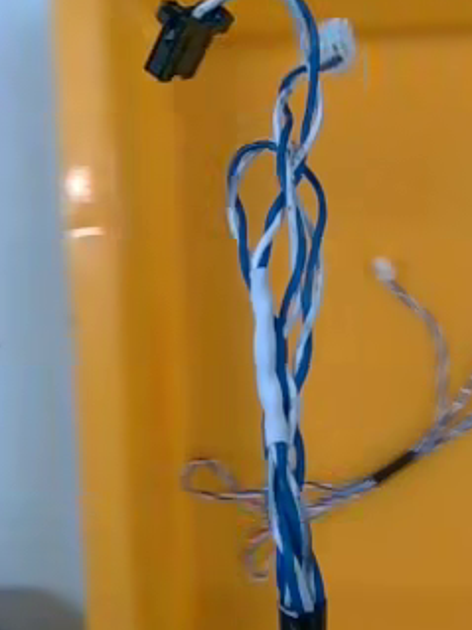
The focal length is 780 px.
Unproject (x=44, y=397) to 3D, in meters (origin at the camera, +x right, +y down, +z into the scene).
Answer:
(-0.078, 0.034, 0.328)

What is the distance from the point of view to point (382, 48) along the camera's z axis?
11.58 inches

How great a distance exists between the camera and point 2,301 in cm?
32.8

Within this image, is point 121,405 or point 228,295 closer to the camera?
point 121,405

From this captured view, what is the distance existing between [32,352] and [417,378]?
0.156m

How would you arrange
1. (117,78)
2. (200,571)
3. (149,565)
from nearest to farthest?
(117,78) < (149,565) < (200,571)

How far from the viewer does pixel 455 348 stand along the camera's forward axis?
294 mm

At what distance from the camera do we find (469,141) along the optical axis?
0.290 m

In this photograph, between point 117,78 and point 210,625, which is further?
point 210,625

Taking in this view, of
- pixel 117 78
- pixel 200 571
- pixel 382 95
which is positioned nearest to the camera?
pixel 117 78

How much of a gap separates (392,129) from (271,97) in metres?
0.048

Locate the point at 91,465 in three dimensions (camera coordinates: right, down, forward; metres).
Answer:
(-0.046, 0.049, 0.256)

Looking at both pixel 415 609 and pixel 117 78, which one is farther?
pixel 415 609

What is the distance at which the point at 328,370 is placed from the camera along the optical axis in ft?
0.998

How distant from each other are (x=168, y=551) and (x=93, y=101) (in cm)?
16.6

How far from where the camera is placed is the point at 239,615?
317mm

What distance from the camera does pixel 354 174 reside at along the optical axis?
0.299m

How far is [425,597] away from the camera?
30.2cm

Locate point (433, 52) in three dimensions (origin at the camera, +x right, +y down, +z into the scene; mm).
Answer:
(74, -98, 291)

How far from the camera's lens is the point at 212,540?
317 mm

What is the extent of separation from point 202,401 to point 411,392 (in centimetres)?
8.3

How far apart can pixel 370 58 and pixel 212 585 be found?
21.8 cm

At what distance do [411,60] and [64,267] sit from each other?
0.516 ft
